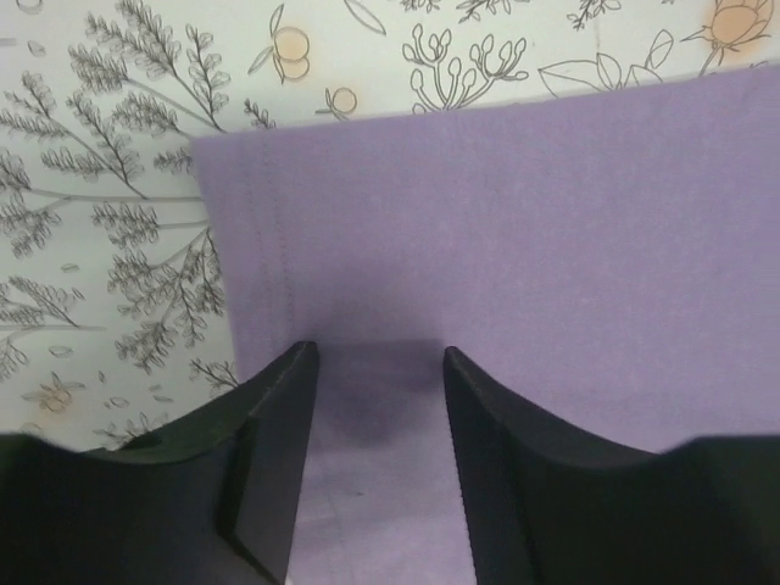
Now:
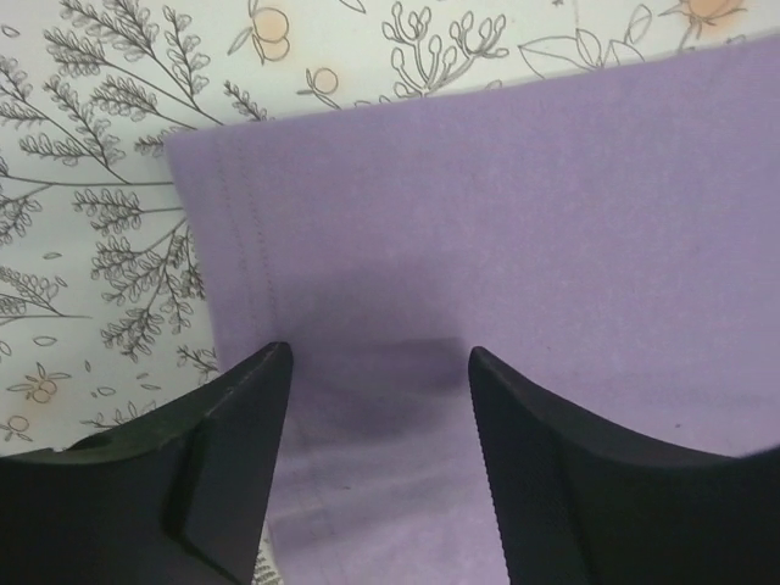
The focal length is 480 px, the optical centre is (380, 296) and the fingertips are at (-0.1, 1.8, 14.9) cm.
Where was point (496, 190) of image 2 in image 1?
[520, 205]
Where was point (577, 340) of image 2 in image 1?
[595, 358]
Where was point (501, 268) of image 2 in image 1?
[521, 283]
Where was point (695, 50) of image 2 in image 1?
[717, 75]
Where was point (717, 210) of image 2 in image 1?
[742, 231]
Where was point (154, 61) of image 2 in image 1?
[175, 79]
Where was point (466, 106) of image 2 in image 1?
[493, 120]
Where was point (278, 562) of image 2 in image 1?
[294, 567]
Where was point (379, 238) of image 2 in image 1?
[400, 248]
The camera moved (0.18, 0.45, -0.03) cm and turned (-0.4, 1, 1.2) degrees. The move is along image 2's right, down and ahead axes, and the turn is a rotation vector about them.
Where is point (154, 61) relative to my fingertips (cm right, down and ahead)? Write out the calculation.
In image 1: (175, 79)
Lens distortion: small
Without the rotation = (175, 79) rotated by (0.4, -1, -1.2) degrees = (160, 78)
Parallax in y = 78 - 61 = 17 px
Pixels from centre = 78 - 296 = -218 px
Depth = (focal length × move down - pixels from centre × move ahead) / parallax = (480 × 0.45 - (-218) × (-0.03)) / 17 = (216 - 6.54) / 17 = 209.46 / 17 = 12.3 cm
Right of the camera = (x - centre x) × depth / focal length = (154 - 380) × 12.3 / 480 = -5.8 cm
Down from the camera = (y - centre y) × depth / focal length = (61 - 296) × 12.3 / 480 = -6.0 cm
From the fingertips = (right, down, depth) - fingertips = (-5.8, -6.0, 12.3) - (-0.1, 1.8, 14.9) = (-5.7, -7.8, -2.6) cm
Between the fingers? no
